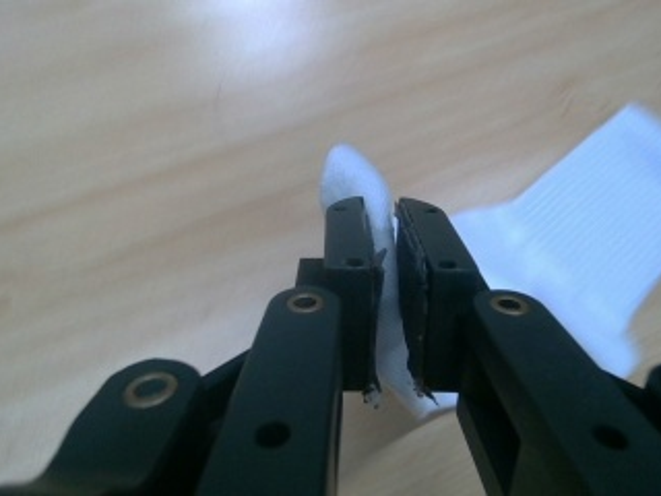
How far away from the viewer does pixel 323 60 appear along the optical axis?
0.247m

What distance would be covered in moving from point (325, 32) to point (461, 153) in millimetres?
107

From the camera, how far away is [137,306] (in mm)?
189

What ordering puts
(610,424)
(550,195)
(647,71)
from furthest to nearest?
(647,71) → (550,195) → (610,424)

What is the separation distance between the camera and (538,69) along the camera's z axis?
0.821 feet

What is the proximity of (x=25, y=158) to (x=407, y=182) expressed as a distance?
0.593 ft

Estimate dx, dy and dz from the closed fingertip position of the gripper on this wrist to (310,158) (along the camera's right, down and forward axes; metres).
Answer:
(-0.025, -0.046, 0.110)

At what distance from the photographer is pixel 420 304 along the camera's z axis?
87mm

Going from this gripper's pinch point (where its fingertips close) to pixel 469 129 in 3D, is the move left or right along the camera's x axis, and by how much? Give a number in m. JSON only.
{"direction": "right", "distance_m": 0.058}

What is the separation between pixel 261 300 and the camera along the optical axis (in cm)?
19.1

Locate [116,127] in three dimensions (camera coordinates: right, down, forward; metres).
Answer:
(-0.105, -0.059, 0.224)

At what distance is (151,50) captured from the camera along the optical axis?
0.805 ft

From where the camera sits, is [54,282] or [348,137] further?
[348,137]

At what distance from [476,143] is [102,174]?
18.3cm

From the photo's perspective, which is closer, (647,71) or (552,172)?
(552,172)

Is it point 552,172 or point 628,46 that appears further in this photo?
point 628,46

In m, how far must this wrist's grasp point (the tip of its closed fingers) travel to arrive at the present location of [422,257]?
0.024

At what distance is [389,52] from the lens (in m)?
0.251

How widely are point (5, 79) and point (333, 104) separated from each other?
167mm

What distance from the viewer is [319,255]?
0.200 metres

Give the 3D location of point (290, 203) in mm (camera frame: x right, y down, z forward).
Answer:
(-19, -21, 210)

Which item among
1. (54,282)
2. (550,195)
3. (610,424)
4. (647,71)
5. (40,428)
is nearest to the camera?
(610,424)

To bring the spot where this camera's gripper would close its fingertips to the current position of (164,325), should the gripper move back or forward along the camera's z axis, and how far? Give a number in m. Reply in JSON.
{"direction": "forward", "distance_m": 0.075}

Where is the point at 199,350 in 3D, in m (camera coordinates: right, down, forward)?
(-0.053, 0.041, 0.183)

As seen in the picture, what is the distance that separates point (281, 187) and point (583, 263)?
14.5 cm

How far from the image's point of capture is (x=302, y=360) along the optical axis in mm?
63

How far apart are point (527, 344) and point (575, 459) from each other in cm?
2.1
